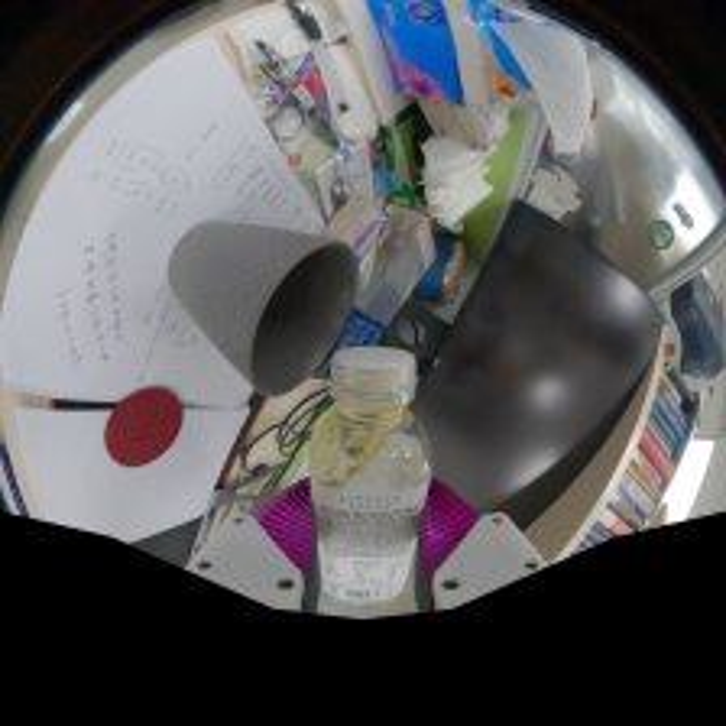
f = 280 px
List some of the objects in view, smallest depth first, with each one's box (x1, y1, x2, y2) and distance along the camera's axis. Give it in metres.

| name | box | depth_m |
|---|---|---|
| red round coaster | [104, 389, 182, 467] | 0.173 |
| gray cup | [169, 220, 360, 395] | 0.181 |
| white tissue | [421, 136, 493, 227] | 0.252 |
| black monitor | [415, 201, 664, 528] | 0.337 |

